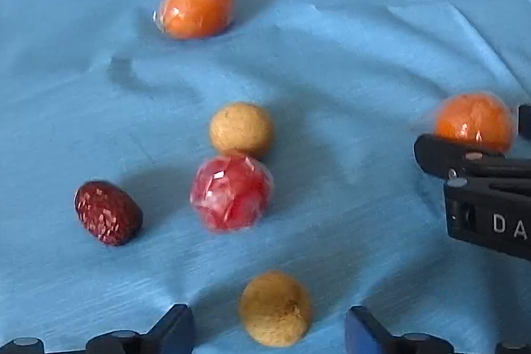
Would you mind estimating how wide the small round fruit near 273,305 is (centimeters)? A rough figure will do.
3 centimeters
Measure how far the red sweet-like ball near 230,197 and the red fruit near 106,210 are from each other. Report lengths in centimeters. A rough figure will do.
5 centimeters
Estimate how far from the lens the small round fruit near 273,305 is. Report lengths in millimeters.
150 millimeters
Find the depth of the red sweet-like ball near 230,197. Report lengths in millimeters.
167 millimeters
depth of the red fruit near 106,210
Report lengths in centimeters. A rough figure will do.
17 centimeters
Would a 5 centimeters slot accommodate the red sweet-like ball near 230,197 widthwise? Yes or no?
yes
